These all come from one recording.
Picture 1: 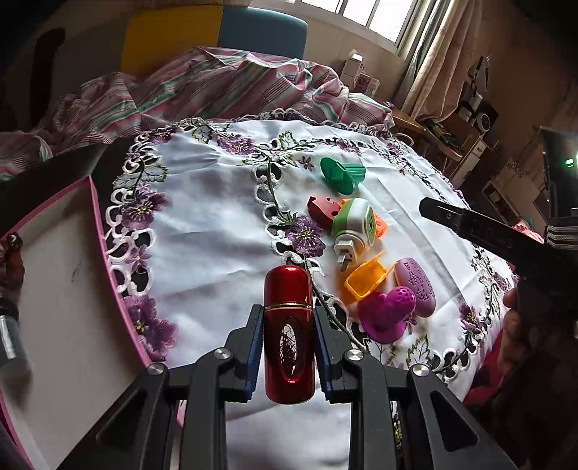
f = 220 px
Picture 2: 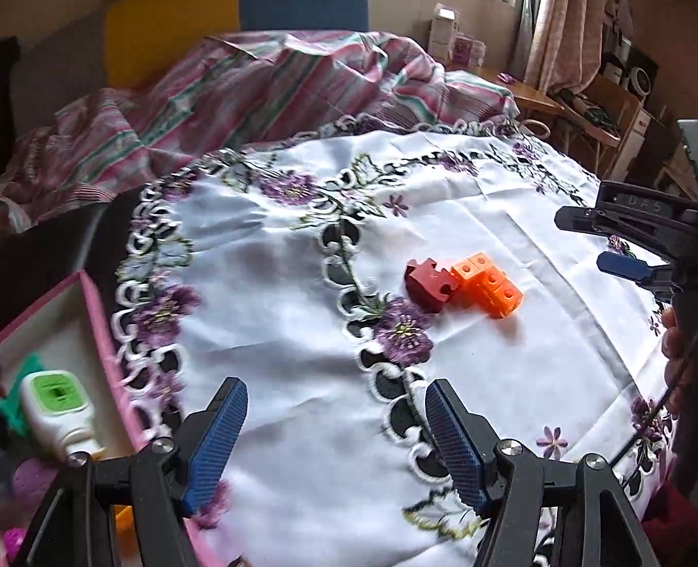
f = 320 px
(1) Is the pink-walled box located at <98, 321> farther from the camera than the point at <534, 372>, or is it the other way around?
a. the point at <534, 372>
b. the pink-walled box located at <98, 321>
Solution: a. the point at <534, 372>
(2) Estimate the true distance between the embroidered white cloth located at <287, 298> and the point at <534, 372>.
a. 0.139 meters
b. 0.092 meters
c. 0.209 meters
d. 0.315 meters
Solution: c. 0.209 meters
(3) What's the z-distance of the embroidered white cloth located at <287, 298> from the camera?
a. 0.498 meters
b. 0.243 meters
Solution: b. 0.243 meters
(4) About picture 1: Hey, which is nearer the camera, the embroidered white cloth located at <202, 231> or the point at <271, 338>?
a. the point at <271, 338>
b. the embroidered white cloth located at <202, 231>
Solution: a. the point at <271, 338>
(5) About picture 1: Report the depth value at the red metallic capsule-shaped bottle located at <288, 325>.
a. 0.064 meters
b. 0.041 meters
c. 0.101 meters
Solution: c. 0.101 meters
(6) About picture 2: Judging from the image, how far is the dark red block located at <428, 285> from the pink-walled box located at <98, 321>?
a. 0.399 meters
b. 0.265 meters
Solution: b. 0.265 meters
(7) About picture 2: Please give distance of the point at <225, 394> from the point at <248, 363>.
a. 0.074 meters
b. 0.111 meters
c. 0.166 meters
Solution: b. 0.111 meters
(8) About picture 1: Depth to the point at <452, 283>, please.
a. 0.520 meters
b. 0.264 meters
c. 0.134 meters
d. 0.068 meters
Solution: b. 0.264 meters
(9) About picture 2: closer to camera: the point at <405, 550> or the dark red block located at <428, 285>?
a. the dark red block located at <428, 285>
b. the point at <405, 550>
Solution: b. the point at <405, 550>
